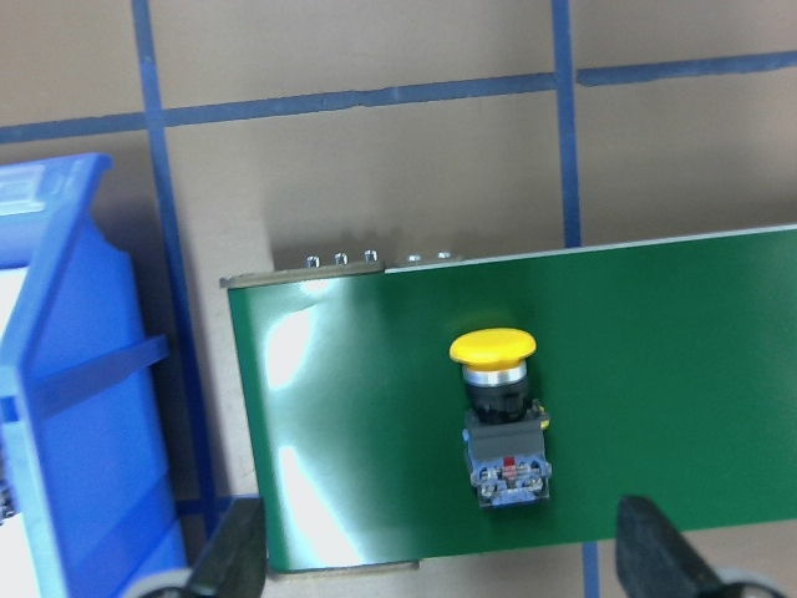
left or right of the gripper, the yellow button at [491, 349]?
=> right
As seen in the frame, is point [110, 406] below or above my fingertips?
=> above
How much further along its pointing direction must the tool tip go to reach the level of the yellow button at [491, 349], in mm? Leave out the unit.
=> 116
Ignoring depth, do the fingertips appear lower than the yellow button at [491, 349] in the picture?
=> yes
